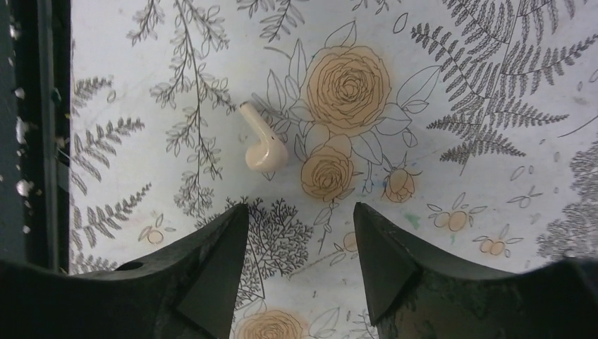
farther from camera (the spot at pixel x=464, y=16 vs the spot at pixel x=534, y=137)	The spot at pixel x=534, y=137
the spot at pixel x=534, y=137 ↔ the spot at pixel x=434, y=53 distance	3.0 inches
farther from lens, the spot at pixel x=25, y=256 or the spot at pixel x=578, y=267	The spot at pixel x=25, y=256
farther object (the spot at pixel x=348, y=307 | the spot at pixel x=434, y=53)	The spot at pixel x=348, y=307
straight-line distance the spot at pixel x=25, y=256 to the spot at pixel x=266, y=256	4.5 inches
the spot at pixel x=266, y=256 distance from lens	6.4 inches
